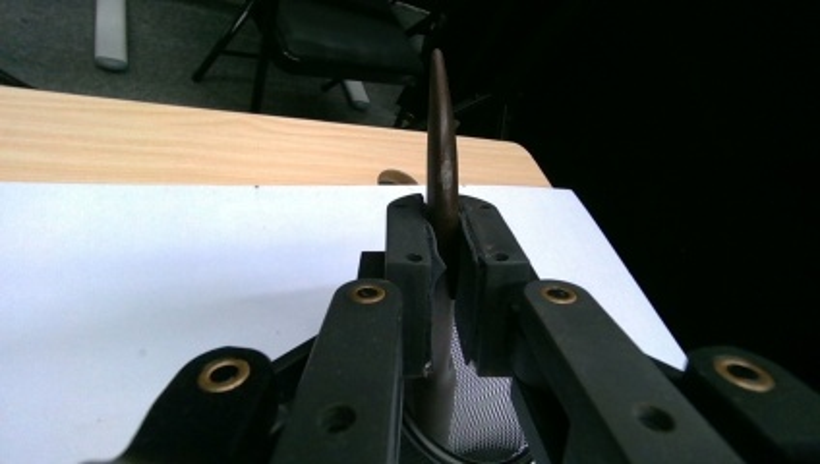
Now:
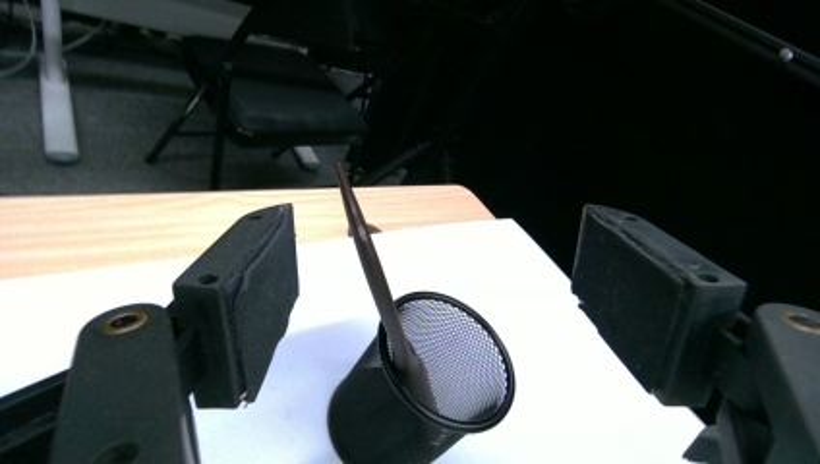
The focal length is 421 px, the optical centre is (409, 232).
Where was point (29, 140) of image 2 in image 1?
[82, 42]
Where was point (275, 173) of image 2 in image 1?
[322, 107]
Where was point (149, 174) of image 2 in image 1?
[195, 93]
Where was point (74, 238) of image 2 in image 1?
[53, 142]
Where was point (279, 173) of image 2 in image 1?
[326, 108]
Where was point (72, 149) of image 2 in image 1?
[121, 57]
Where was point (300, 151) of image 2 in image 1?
[350, 87]
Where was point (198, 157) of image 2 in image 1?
[245, 81]
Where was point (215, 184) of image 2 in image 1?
[255, 110]
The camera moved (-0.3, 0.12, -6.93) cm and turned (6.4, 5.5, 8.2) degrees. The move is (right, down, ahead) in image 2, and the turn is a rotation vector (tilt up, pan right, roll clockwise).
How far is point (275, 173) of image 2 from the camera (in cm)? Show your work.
Match in image 1: (322, 107)
Lens distortion: small
Corrected for the turn = (322, 107) rotated by (-6.4, -5.5, -8.2) degrees = (268, 170)
Shift in x = 268 - 275 = -7 px, too small to triangulate
Estimated depth ≈ 147.0 cm
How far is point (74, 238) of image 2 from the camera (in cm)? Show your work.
Match in image 1: (53, 142)
Lens distortion: small
Corrected for the turn = (53, 142) rotated by (-6.4, -5.5, -8.2) degrees = (-25, 243)
Shift in x = -25 - 74 = -99 px
Pixels from centre = -25 - 409 = -434 px
Depth = (focal length · move right - pixels from centre · move ahead) / shift = (421 · (-0.3) - (-434) · (-6.93)) / (-99) = (-126.3 - 3007.62) / (-99) = -3133.92 / (-99) = 31.7 cm
